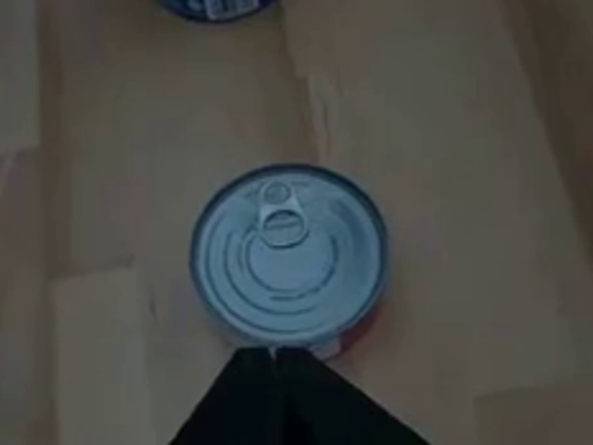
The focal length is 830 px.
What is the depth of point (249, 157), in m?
0.419
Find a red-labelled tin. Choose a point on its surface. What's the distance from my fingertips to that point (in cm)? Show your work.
Where the fingertips would meet: pixel (266, 376), depth ≈ 10.9 cm
Red-labelled tin: pixel (292, 257), depth ≈ 35.4 cm
Ahead = object depth - fingertip depth = 35.4 - 10.9 = 24.5 cm
Right of the fingertips ≈ 3.5 cm
Down from the fingertips ≈ -0.9 cm
Distance = √(ahead² + right² + down²) = √(24.5² + 3.5² + (-0.9)²) = 24.8 cm
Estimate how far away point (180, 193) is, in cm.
41.6
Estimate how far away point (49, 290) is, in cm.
40.5
